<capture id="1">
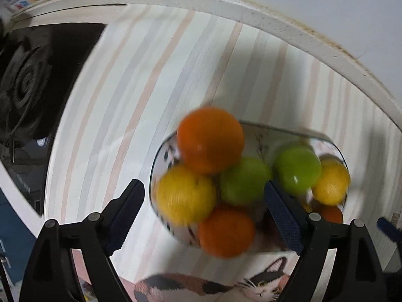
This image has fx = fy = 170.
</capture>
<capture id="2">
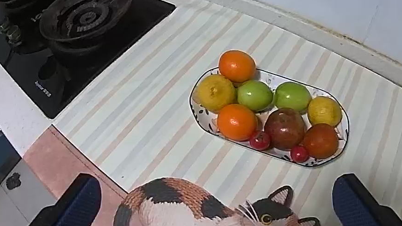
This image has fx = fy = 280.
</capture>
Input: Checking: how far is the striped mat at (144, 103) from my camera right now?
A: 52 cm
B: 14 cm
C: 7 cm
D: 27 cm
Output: A
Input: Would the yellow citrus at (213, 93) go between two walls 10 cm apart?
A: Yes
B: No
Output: A
